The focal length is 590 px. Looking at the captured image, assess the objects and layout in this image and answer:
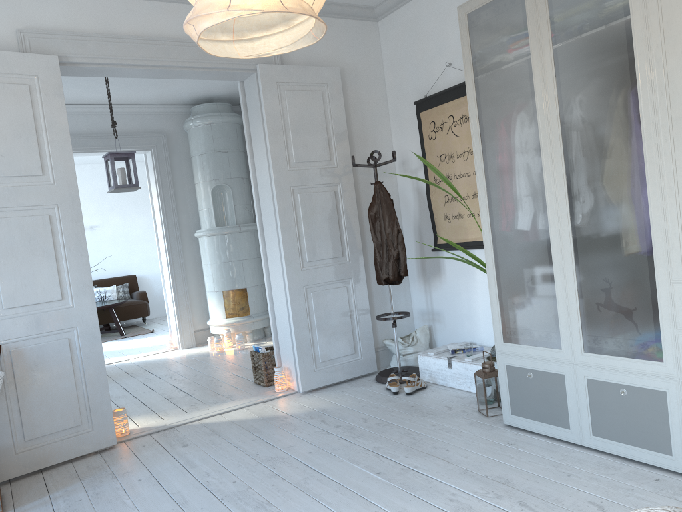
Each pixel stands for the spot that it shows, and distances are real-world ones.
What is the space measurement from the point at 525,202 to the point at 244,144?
145 inches

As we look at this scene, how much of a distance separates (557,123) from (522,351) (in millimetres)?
1110

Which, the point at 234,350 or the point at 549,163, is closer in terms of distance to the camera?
the point at 549,163

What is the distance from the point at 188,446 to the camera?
344cm

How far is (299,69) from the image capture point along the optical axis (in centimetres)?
426

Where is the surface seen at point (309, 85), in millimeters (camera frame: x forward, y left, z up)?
(4299, 230, 1323)

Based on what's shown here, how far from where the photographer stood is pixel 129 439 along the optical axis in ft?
12.1

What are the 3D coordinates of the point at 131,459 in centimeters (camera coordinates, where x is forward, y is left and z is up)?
(334, 118, -109)

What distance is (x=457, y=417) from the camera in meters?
3.34

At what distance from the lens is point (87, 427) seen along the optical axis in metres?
3.48

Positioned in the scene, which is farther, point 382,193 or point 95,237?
point 95,237

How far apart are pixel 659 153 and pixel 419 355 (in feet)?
7.60

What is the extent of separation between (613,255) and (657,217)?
246 cm

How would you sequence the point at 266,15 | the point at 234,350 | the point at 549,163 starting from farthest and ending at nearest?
the point at 234,350 → the point at 549,163 → the point at 266,15

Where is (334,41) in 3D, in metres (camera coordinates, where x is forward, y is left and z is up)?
(4.51, 0.05, 1.72)

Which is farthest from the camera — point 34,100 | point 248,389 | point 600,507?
point 248,389

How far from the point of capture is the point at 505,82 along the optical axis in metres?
5.55

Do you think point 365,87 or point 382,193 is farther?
point 365,87

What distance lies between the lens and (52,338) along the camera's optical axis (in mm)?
3373

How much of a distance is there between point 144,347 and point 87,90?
3179mm

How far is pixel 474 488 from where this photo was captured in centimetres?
244

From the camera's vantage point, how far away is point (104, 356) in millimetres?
7083

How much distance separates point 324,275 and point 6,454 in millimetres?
2252
